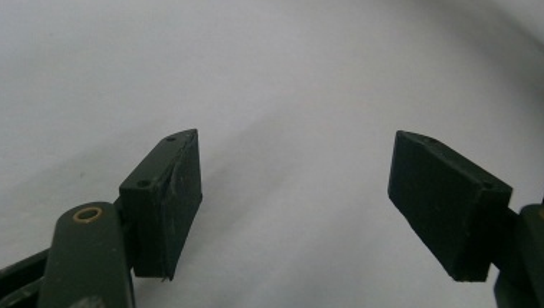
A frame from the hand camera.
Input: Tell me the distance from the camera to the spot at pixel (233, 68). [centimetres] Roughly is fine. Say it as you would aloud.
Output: Sixteen centimetres.
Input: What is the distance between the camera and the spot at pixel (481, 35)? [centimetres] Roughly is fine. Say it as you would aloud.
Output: Twenty-eight centimetres.
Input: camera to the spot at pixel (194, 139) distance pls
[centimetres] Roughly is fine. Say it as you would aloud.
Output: Nine centimetres.
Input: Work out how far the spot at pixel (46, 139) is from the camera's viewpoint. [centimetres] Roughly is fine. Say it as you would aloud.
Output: Twelve centimetres.
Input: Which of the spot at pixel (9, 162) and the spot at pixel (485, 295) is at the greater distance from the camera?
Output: The spot at pixel (485, 295).
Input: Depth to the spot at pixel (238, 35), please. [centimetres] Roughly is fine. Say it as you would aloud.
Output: Seventeen centimetres.
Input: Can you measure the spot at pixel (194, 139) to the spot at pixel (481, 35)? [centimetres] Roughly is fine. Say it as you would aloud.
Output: Thirty centimetres.
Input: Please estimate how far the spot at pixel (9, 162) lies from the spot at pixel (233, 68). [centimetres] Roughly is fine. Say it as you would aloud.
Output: Ten centimetres.
